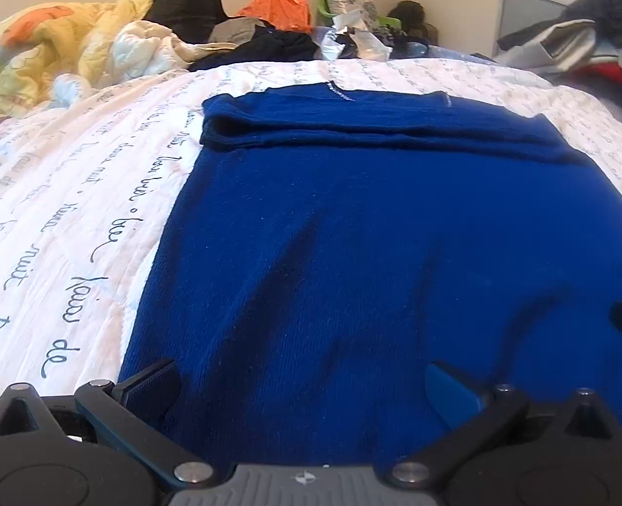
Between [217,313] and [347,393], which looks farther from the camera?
[217,313]

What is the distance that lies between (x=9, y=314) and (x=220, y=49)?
31.18 inches

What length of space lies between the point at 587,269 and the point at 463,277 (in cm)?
10.2

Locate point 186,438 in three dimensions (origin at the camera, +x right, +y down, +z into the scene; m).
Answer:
(-0.045, 0.066, 0.116)

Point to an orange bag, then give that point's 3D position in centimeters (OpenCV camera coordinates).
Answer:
[279,5], at (-12.9, -108.0, 134.3)

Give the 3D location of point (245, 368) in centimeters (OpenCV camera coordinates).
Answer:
(-2.7, 4.6, 14.3)

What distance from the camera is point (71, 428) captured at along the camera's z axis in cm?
7.6

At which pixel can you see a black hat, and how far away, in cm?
(187, 7), 81.9 cm

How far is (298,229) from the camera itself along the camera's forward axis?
0.716 ft

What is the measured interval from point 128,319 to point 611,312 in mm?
275

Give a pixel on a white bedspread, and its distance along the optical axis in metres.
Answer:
(36, 223), 0.238 metres

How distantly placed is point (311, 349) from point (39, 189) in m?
0.317

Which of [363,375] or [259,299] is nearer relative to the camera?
[363,375]

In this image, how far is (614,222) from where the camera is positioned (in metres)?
0.244

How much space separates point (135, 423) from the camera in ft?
0.234

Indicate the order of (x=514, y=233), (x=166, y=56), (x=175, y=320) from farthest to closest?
(x=166, y=56) → (x=514, y=233) → (x=175, y=320)

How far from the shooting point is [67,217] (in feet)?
0.804

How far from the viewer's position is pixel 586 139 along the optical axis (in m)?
0.440

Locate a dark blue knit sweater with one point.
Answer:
(383, 223)

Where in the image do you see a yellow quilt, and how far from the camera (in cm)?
(45, 49), 60.6 cm

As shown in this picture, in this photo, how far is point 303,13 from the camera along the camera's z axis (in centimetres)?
136.3

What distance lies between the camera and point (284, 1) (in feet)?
4.444
